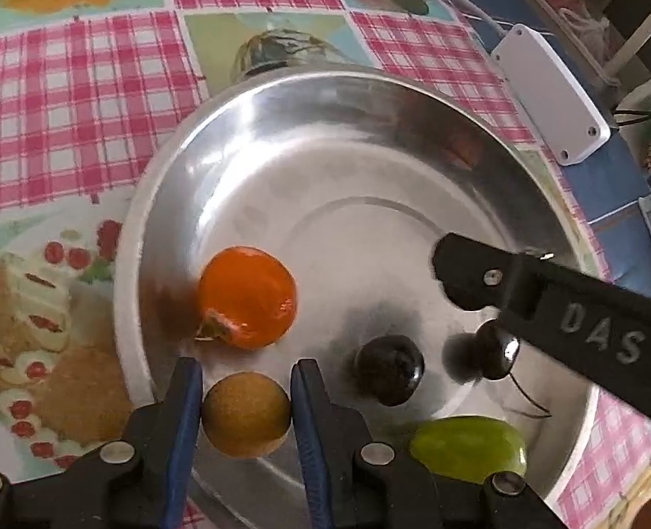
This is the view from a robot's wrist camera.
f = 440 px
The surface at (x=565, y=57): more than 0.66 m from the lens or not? no
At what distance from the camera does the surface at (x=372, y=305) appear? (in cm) Estimated at 19.3 cm.
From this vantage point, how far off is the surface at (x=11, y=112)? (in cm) Roughly 16.1 cm from the viewpoint.
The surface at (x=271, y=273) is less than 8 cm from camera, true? no
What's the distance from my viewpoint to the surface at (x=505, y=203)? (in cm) 23.3 cm from the camera.
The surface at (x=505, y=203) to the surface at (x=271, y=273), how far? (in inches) About 6.0 in.
